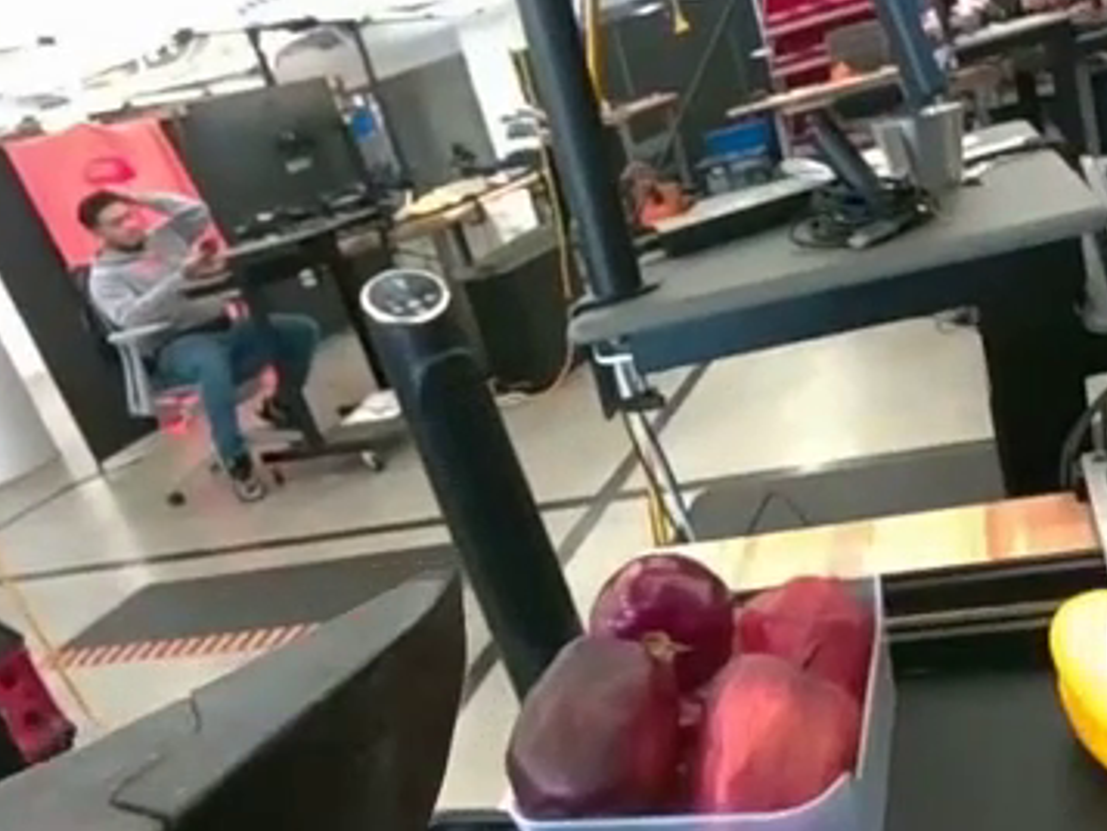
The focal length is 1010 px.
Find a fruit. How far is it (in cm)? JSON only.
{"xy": [593, 739], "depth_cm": 36.9}
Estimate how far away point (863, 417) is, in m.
3.13
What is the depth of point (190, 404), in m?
4.23
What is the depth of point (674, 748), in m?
0.38
